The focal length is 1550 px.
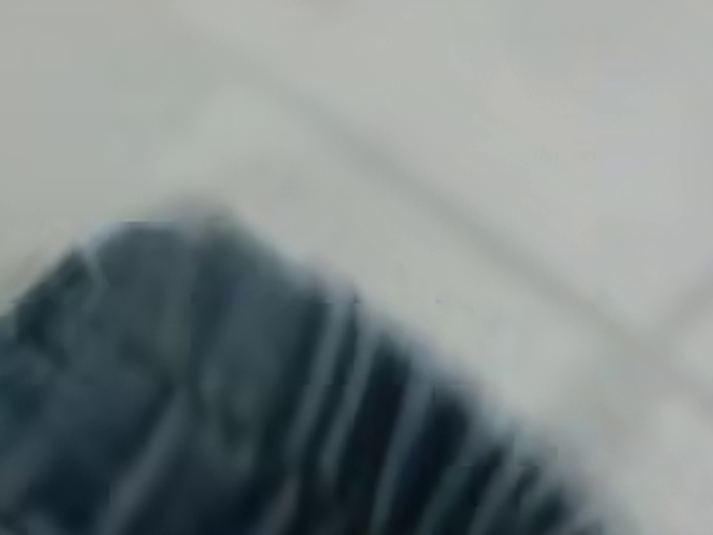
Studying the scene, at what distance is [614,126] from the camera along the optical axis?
34.1 cm

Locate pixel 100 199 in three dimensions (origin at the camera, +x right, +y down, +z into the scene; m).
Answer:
(-0.051, -0.014, 0.311)

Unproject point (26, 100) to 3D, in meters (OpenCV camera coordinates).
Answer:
(-0.067, -0.034, 0.317)

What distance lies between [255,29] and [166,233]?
5.7 cm

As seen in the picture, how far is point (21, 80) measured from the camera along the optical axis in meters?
0.319

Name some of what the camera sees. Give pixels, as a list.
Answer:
- ruched waistband (299,498)

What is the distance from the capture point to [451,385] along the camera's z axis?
30.5 centimetres

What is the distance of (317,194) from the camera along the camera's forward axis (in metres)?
0.321

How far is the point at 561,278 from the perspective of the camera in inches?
12.73

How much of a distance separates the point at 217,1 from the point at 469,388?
0.326ft

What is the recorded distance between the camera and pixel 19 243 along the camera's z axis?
11.97 inches

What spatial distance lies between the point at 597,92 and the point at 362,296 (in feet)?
0.242

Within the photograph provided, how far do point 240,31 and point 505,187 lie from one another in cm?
6.5

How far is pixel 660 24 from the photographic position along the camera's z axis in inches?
13.94

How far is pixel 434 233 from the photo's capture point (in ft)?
1.057
